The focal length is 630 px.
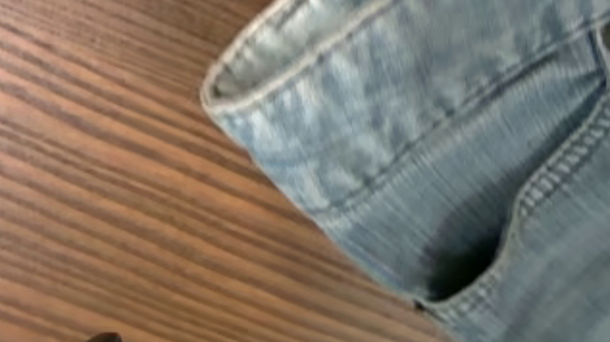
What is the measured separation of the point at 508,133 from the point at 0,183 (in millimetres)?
144

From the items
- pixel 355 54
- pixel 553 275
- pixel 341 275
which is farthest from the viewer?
pixel 341 275

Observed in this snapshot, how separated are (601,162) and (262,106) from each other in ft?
0.318

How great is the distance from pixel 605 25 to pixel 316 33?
7.5 cm

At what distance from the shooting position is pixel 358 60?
0.505 ft

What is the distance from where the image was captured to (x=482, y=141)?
0.165 metres

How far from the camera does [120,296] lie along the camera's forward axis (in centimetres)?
21.5

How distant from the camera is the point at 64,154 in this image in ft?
0.602

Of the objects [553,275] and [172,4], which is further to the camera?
[553,275]

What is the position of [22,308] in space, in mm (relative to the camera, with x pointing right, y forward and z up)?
(-91, 216, -45)

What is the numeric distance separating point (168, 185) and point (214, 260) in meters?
0.032

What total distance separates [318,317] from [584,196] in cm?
10.2

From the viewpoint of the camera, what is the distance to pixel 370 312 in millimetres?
225

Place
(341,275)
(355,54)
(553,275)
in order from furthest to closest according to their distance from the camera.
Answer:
(341,275) > (553,275) > (355,54)

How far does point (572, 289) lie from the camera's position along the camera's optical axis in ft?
0.617

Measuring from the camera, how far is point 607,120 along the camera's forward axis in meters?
0.165

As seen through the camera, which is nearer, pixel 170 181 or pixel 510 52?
pixel 510 52

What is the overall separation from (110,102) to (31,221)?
49 millimetres

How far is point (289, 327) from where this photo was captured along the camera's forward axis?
228mm

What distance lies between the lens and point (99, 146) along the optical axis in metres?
0.182

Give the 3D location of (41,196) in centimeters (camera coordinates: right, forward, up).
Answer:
(-7.6, 19.1, -0.7)

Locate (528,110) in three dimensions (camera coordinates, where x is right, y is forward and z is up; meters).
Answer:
(0.060, 0.162, 0.016)
